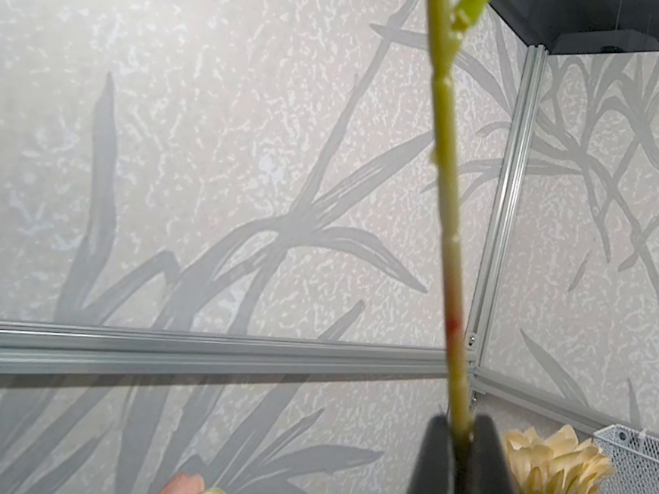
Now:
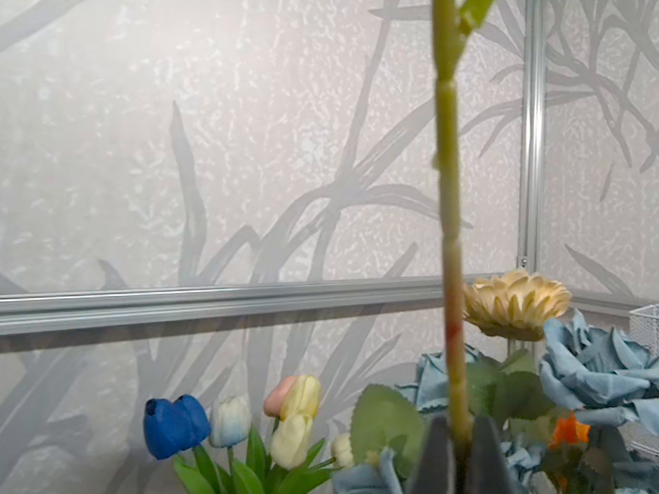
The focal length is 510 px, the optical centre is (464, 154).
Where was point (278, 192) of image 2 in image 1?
[217, 215]
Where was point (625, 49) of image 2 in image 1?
[622, 136]
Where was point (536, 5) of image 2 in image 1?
[535, 65]
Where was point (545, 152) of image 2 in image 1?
[517, 222]
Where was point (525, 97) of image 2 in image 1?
[506, 158]
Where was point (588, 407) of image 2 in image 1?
out of view
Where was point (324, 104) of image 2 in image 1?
[297, 119]
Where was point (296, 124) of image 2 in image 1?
[258, 135]
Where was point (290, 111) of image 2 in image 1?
[256, 119]
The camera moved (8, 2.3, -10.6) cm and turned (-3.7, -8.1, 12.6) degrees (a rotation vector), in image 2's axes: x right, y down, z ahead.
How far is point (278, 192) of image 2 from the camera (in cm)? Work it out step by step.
In image 1: (217, 215)
Lens distortion: small
Without the rotation = (217, 215) rotated by (3.7, 8.1, -12.6) degrees = (316, 221)
Disparity in x = 316 - 278 = 38 px
Pixels from centre = 316 - 464 = -148 px
Depth = (focal length * move right - pixels from centre * move ahead) / disparity = (510 * 8 - (-148) * (-10.6)) / 38 = (4080 - 1568.8) / 38 = 2511.2 / 38 = 66.1 cm
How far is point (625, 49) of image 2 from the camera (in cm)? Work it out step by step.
In image 1: (622, 136)
Lens distortion: small
Without the rotation = (622, 136) rotated by (3.7, 8.1, -12.6) degrees = (694, 57)
Disparity in x = 694 - 625 = 69 px
Pixels from centre = 694 - 464 = 230 px
Depth = (focal length * move right - pixels from centre * move ahead) / disparity = (510 * 8 - 230 * (-10.6)) / 69 = (4080 - (-2438)) / 69 = 6518 / 69 = 94.5 cm
